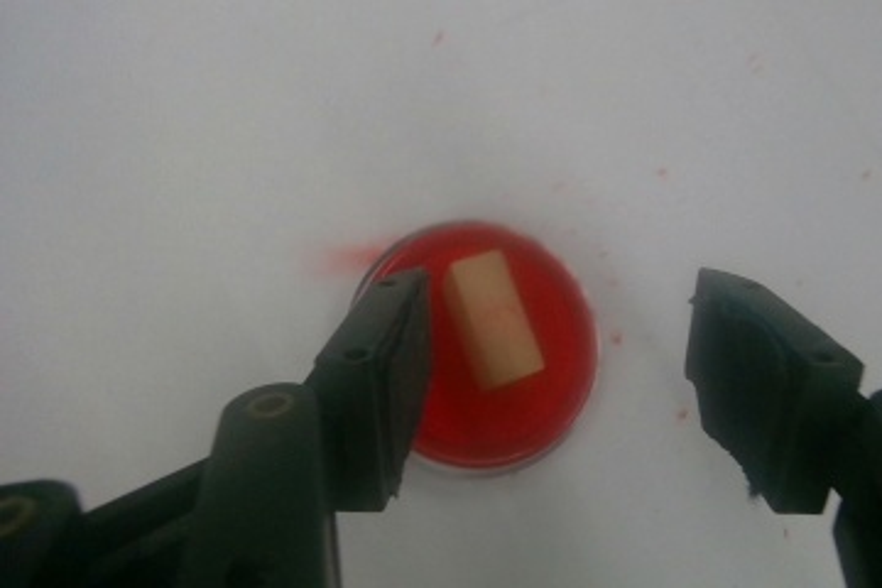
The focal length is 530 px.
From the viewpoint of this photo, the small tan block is five inches away.
